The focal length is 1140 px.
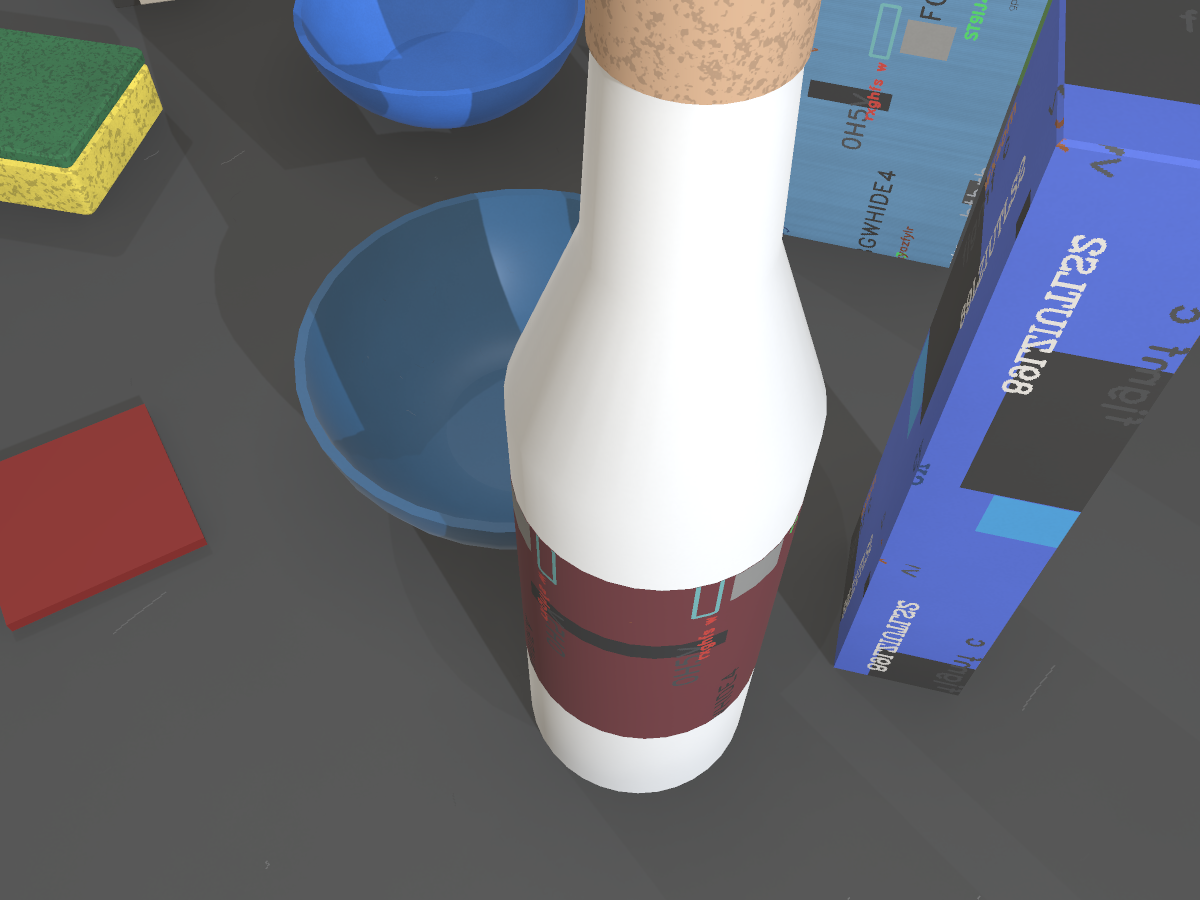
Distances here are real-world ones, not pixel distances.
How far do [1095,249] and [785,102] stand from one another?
71mm

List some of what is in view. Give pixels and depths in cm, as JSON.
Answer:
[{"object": "tile", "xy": [88, 516], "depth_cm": 35.2}, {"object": "bottle", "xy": [666, 392], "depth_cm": 18.0}]

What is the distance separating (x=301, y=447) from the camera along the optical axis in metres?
0.373

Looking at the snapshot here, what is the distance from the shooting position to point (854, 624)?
307 mm

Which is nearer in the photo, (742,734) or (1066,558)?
(742,734)

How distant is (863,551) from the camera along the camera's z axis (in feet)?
1.035

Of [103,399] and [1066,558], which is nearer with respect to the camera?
[1066,558]

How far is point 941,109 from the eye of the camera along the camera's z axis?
370 millimetres

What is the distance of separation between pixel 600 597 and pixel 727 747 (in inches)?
4.50

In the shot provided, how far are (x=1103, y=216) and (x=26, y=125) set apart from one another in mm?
381

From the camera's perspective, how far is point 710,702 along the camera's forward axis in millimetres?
267

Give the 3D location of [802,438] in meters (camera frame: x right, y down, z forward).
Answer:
(0.035, -0.002, 0.199)

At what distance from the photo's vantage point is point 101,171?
431mm

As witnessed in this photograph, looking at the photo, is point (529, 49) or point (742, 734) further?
point (529, 49)

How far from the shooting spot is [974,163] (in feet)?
1.255

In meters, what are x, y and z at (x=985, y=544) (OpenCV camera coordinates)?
(0.088, 0.022, 0.263)

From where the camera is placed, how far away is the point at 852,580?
1.075ft

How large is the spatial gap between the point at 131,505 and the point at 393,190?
0.528 ft
